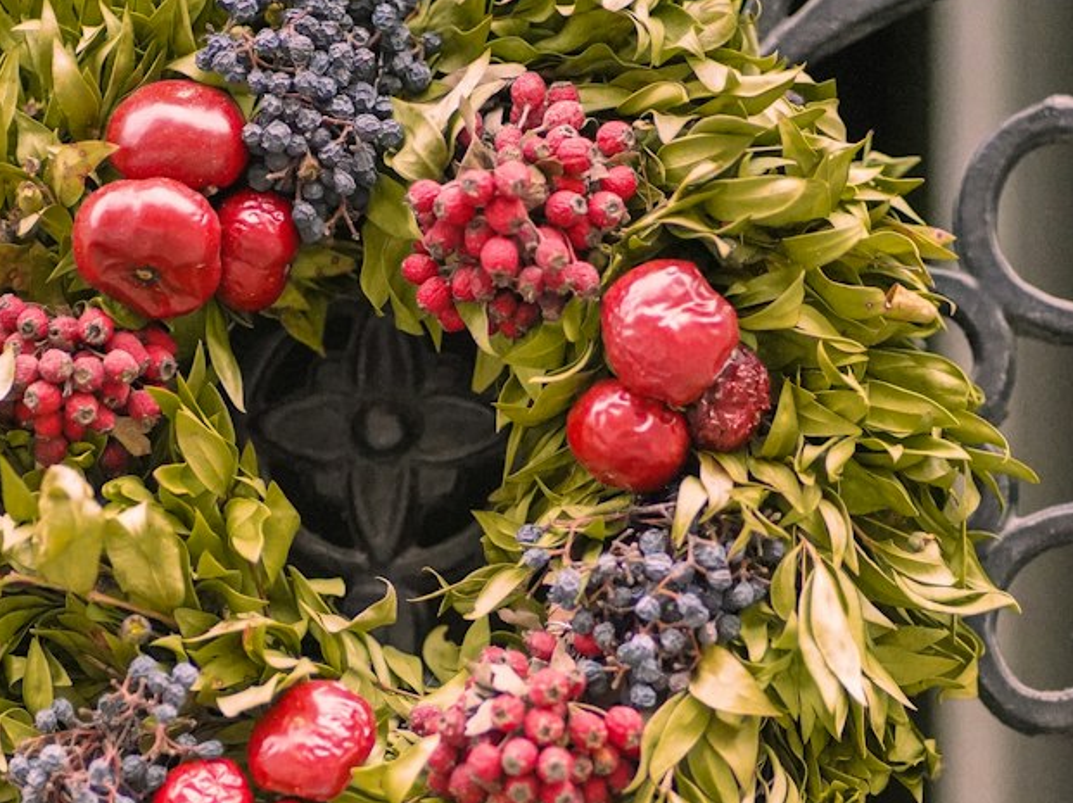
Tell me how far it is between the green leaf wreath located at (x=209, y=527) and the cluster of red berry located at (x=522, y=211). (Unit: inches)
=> 4.7 in
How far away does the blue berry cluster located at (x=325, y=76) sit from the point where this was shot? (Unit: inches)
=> 37.9 in
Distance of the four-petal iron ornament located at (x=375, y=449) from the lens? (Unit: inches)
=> 40.9 in
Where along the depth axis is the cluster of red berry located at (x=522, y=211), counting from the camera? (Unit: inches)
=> 37.1 in
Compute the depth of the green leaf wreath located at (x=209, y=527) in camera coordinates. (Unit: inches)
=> 37.7 in
